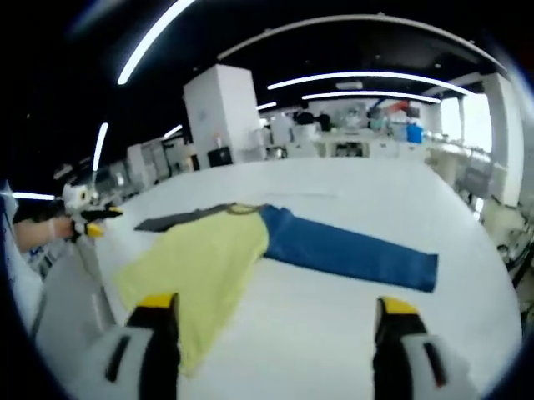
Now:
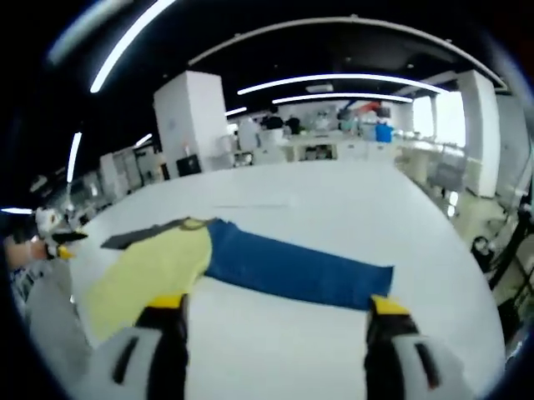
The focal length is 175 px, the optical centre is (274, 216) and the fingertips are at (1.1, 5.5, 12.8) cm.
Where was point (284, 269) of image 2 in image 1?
[344, 252]
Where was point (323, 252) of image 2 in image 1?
[377, 238]
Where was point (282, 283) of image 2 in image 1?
[344, 264]
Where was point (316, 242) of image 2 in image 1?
[368, 229]
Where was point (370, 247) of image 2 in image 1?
[416, 236]
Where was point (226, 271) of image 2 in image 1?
[288, 253]
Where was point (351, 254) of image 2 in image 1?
[401, 241]
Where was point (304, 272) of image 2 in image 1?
[362, 255]
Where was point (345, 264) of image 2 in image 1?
[398, 249]
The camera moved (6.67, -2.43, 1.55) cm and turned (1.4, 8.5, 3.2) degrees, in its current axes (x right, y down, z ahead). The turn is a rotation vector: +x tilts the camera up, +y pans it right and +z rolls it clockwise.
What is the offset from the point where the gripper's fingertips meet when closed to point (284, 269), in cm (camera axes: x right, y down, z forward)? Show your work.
In image 1: (344, 252)
Lens distortion: too large to triangulate
Estimated depth ~ 28.1 cm
Right of the camera ~ 1.6 cm
Down from the camera ~ 8.9 cm
From the fingertips = (right, down, depth) - fingertips = (1.6, 8.9, 28.1) - (1.1, 5.5, 12.8) = (0.5, 3.4, 15.3) cm
Between the fingers? no
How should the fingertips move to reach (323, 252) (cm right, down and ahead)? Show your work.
In image 1: (377, 238)
Lens distortion: too large to triangulate
Estimated depth ~ 30.3 cm
Right of the camera ~ 8.8 cm
Down from the camera ~ 6.5 cm
From the fingertips = (right, down, depth) - fingertips = (8.8, 6.5, 30.3) - (1.1, 5.5, 12.8) = (7.7, 1.0, 17.5) cm
Between the fingers? no
